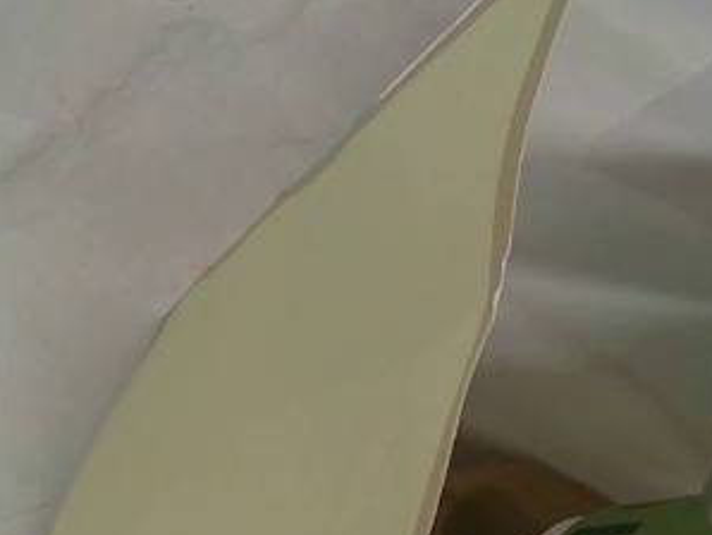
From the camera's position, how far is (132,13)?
1.228ft

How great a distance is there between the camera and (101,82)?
0.362m

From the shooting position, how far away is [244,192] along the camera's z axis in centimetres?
37.3

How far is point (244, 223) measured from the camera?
0.370m

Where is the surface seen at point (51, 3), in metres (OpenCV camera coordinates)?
(-0.114, -0.098, 0.363)

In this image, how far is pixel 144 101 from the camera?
0.367 m

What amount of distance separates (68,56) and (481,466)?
0.704 feet

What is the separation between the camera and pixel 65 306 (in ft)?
1.102

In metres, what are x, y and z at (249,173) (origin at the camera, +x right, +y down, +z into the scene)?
(-0.042, -0.036, 0.376)

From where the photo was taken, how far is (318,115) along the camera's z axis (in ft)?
1.293

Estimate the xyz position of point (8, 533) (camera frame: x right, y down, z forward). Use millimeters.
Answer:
(-116, 89, 310)

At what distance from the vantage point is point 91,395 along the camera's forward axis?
0.332 m

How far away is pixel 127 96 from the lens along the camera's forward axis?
365 millimetres
